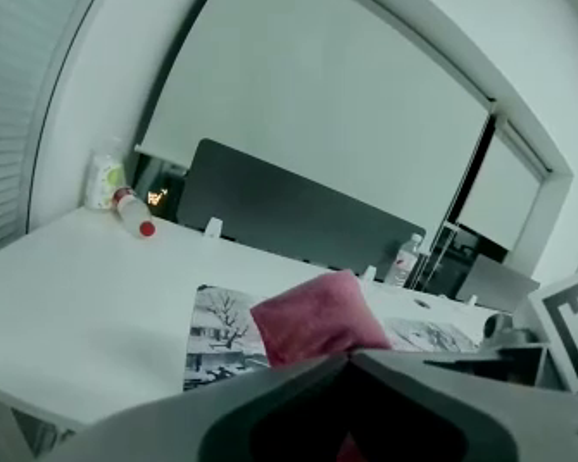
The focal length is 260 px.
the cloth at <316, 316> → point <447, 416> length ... 12 centimetres.
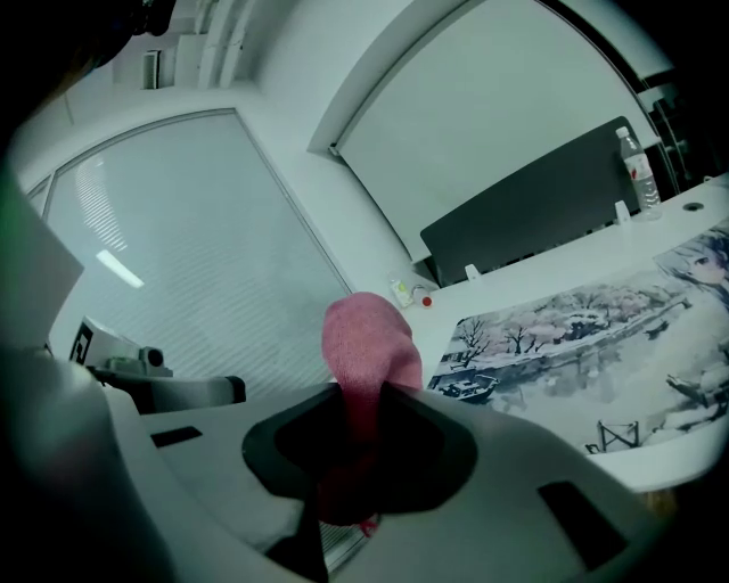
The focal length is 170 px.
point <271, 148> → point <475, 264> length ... 107 centimetres.
